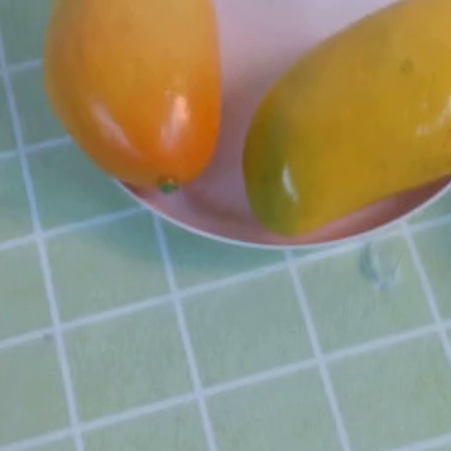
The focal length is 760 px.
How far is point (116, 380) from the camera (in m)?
0.292
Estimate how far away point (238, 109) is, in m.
0.322
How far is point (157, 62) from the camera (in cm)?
26.6
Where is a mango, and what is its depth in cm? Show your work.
Location: (412, 92)
Endpoints: (352, 25), (417, 185)
Span in pixels = √((417 − 352)² + (185 − 25)²) = 173 px
Actual span ≈ 6.2 cm
Distance = focal length × actual span ÷ span in pixels = 760 × 6.2 ÷ 173 = 27.2 cm
